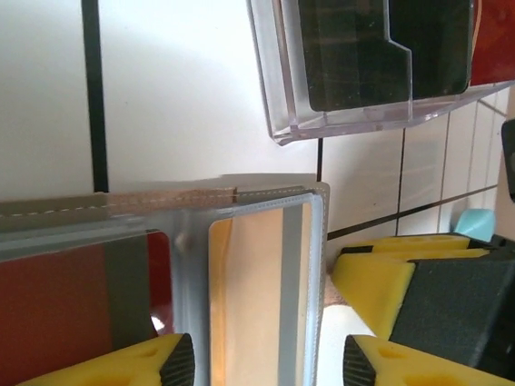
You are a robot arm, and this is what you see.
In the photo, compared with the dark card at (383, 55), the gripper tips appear lower.
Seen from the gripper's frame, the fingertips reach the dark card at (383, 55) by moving 37 millimetres right, 69 millimetres up and 58 millimetres forward.
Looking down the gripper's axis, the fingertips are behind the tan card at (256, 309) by 29 millimetres.
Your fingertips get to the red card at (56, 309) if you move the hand 44 millimetres left, 23 millimetres up and 11 millimetres back.
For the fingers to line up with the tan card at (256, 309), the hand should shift 4 millimetres left.
